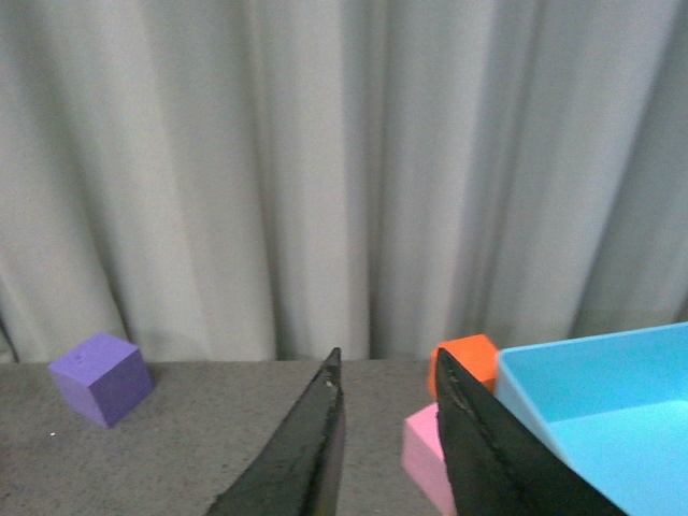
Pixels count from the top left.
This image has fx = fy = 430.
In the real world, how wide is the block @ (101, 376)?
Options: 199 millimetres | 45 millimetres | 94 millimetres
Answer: 94 millimetres
